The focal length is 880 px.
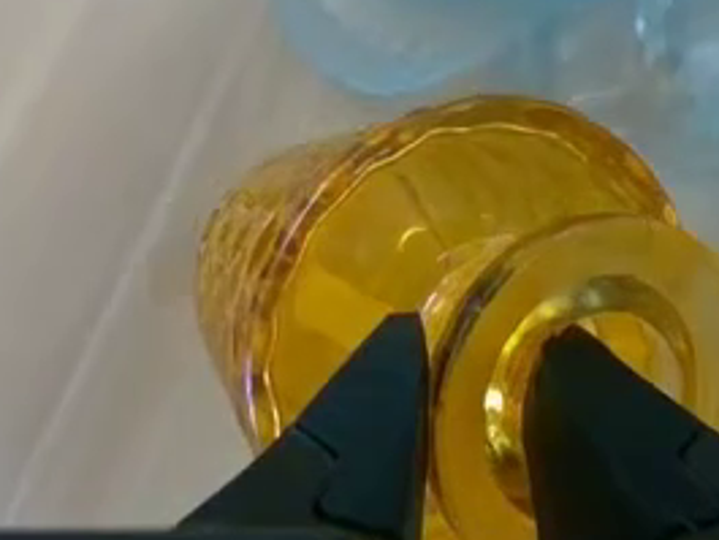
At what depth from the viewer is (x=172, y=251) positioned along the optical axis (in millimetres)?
251

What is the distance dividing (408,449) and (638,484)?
0.018 metres

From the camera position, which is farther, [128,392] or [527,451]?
[128,392]

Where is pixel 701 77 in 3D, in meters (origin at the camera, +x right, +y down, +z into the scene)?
(0.061, -0.034, 0.151)

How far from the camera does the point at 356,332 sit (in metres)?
0.115

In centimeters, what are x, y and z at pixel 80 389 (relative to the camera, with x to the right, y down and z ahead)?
(-7.6, 3.2, 24.7)

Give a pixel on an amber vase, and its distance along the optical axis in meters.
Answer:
(435, 297), 0.105 meters

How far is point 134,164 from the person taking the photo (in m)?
0.248

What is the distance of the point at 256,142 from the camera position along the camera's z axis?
25.4cm

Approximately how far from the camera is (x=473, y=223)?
11.5 cm

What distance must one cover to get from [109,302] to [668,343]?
7.06 inches

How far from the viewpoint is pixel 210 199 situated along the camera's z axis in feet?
0.829

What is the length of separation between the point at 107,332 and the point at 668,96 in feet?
0.536

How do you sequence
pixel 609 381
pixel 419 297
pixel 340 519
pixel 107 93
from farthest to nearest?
pixel 107 93 > pixel 419 297 > pixel 609 381 > pixel 340 519

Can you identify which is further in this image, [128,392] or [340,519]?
[128,392]

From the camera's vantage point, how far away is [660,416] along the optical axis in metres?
0.077

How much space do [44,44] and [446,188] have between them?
169 mm

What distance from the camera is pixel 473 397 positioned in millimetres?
97
